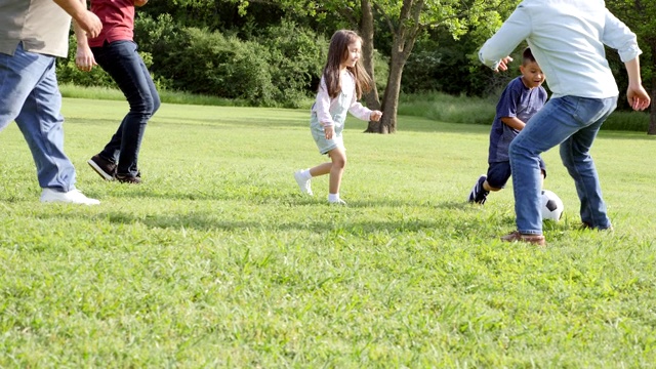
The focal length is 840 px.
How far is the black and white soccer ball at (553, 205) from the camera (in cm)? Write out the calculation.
Endpoints: (552, 191), (552, 220)
Actual size ≈ 23.5 cm
Size in the image = 220 - 191 = 29 px
Distance from the camera = focal length · actual size / size in the image = 840 · 23.5 / 29 = 680.7 cm
